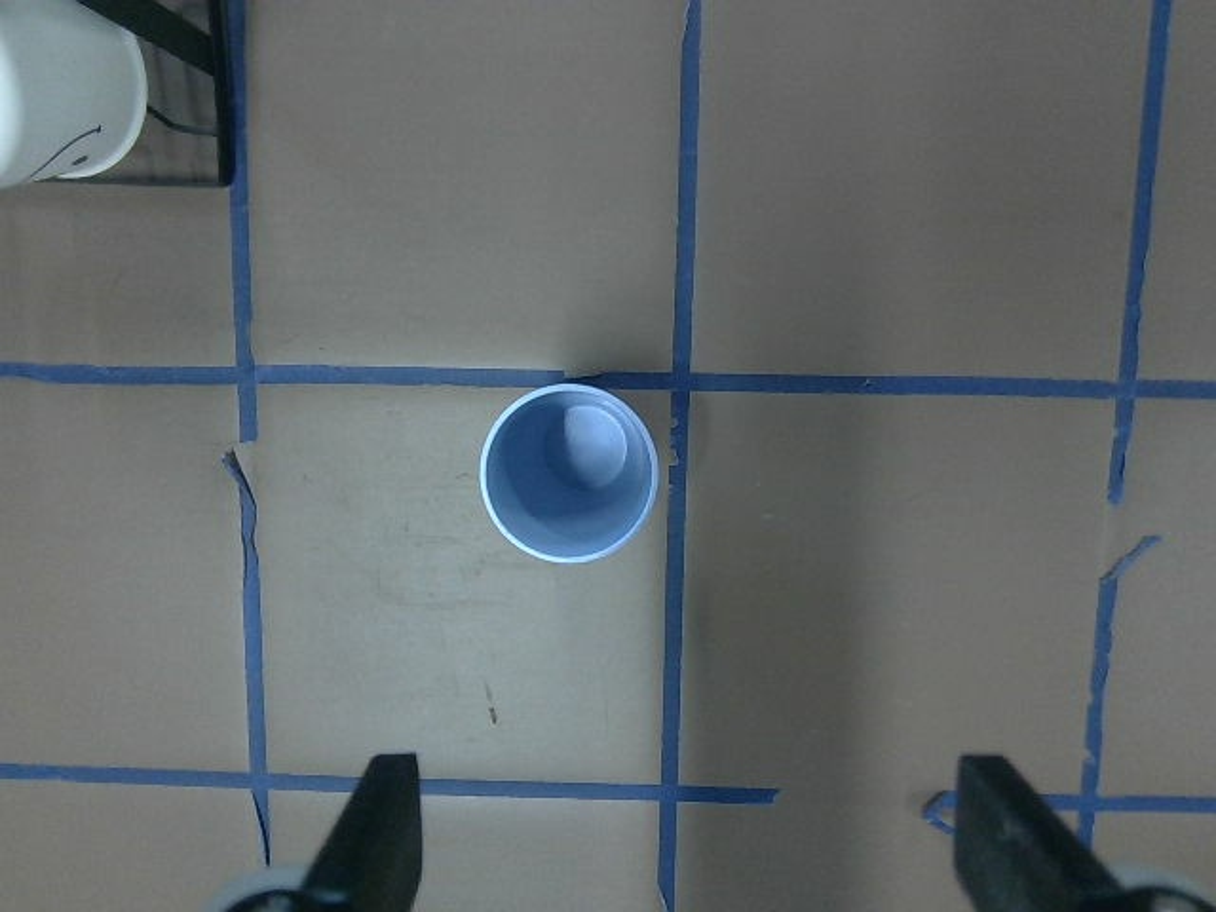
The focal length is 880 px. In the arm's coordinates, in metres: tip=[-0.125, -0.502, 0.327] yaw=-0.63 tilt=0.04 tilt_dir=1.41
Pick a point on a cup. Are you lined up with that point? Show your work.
Cup: pixel (567, 455)
Spot straight below the gripper: (651, 516)
Offset right in the picture ≈ -0.046 m
Offset up in the picture ≈ 0.036 m
Picture right, in the arm's axes = (cos(yaw), sin(yaw)) = (cos(-0.63), sin(-0.63)) = (0.808, -0.589)
Picture up, in the arm's axes = (-sin(yaw), cos(yaw)) = (0.589, 0.808)
Move = offset right · picture right + offset up · picture up = -0.046 · (0.808, -0.589) + 0.036 · (0.589, 0.808) = (-0.016, 0.056) m
Goal = tip + move = (-0.125, -0.502) + (-0.016, 0.056) = (-0.141, -0.446) m
Distance to move = √((-0.016)² + 0.056²) = 0.058 m
Lined up (within 0.02 m)? 0.058 ≥ 0.02, so no
